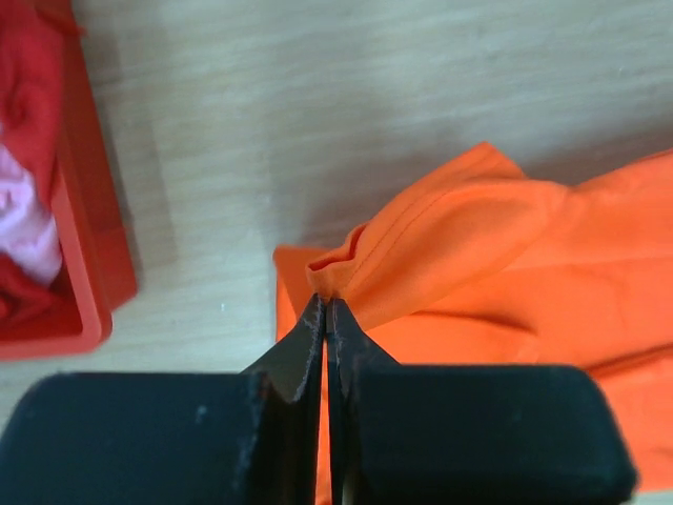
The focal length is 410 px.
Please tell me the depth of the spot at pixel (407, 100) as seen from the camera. 29.4 centimeters
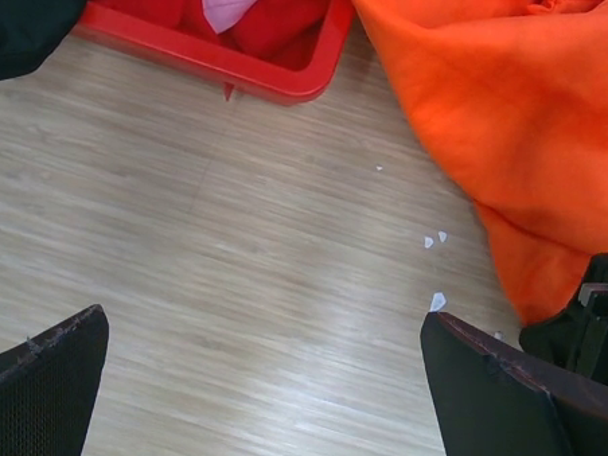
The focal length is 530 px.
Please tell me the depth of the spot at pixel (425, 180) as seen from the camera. 36.3 centimeters
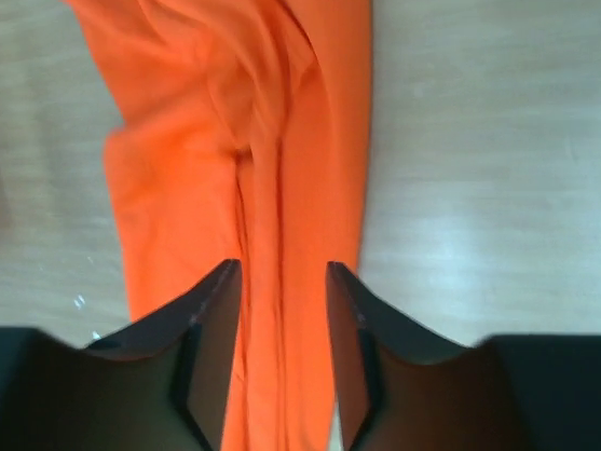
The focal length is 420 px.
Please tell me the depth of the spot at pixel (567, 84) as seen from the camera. 21.5 centimeters
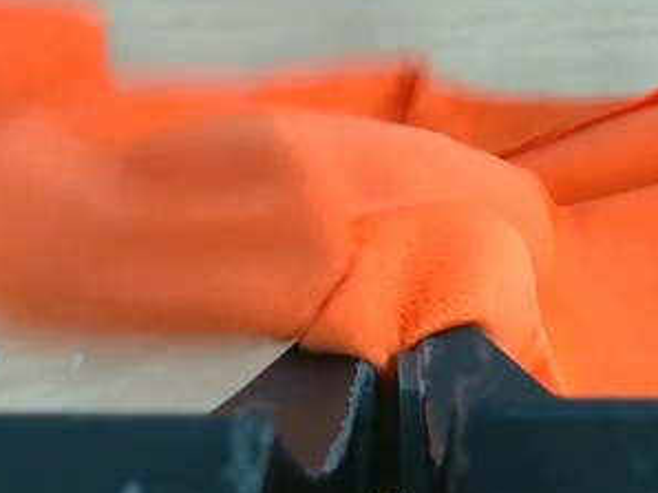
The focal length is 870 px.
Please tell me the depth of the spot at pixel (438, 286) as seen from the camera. 11.9 centimeters
